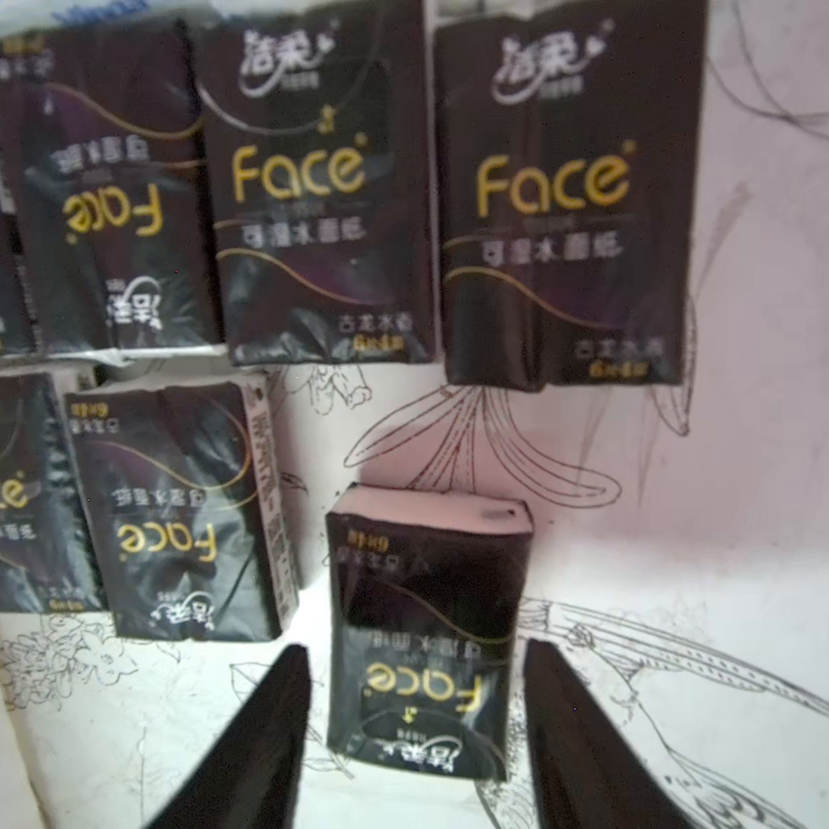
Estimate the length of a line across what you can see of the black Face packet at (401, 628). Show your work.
Actual size ~ 3.9 cm
Opposite edges: (333, 621), (512, 640)
Apparent size = sqrt((512 - 333)**2 + (640 - 621)**2) = 180 px
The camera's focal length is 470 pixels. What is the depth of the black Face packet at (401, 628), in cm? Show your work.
Depth = focal length * actual size / apparent size = 470 * 3.9 / 180 = 10.2 cm
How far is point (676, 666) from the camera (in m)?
0.122
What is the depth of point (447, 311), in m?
0.092
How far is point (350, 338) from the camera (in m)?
0.095
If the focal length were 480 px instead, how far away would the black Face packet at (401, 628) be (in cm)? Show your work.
Depth = focal length * actual size / apparent size = 480 * 3.9 / 180 = 10.4 cm
